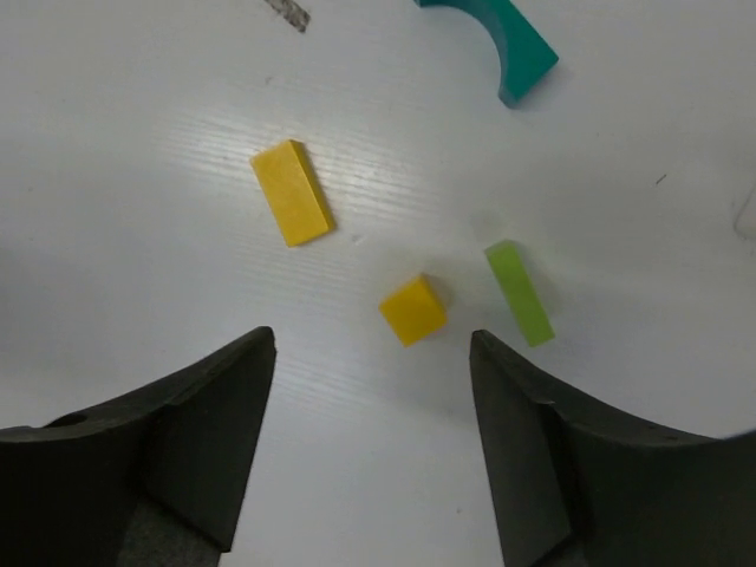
If the gripper shifted slightly right, as seen from its camera, would its distance to the lime-green block at x=502, y=254 become larger or smaller?
Answer: smaller
When laying out callouts, which side of the lime-green block at x=502, y=254, right or left, is nearer the gripper?
Answer: left
